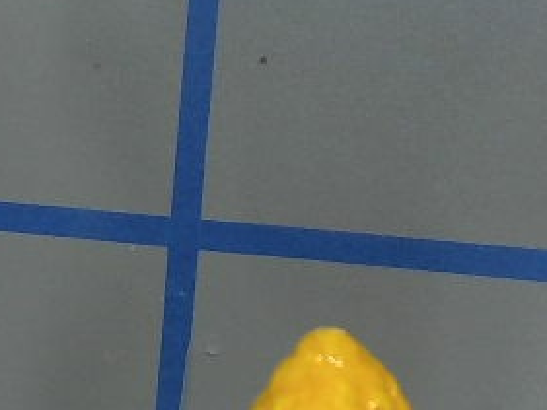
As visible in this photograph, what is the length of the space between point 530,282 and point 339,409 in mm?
146

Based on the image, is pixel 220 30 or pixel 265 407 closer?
pixel 265 407

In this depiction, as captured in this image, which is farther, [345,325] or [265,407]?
[345,325]

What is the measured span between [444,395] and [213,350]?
75 mm

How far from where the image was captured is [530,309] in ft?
0.919

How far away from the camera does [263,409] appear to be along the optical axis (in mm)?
159

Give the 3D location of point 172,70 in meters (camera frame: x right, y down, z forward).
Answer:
(-0.033, -0.043, 0.290)

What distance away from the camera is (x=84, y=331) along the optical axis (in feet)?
0.975

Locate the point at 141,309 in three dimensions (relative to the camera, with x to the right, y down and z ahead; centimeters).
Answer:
(-4.4, 3.5, 29.5)

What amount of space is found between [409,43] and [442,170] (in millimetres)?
41

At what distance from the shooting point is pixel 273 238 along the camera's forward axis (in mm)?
288

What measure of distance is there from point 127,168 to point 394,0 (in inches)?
3.95

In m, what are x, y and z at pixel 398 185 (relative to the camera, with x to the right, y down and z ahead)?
(0.039, -0.006, 0.283)

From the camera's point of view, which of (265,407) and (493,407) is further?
(493,407)

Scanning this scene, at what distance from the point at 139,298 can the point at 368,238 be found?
0.078 metres

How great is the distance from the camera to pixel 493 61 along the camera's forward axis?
278 millimetres

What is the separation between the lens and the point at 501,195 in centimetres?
27.9

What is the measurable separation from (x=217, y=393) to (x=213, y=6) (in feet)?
0.411

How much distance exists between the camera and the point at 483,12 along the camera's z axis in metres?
0.278

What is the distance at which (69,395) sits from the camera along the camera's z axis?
299 millimetres

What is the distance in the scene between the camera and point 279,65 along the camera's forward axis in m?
0.286
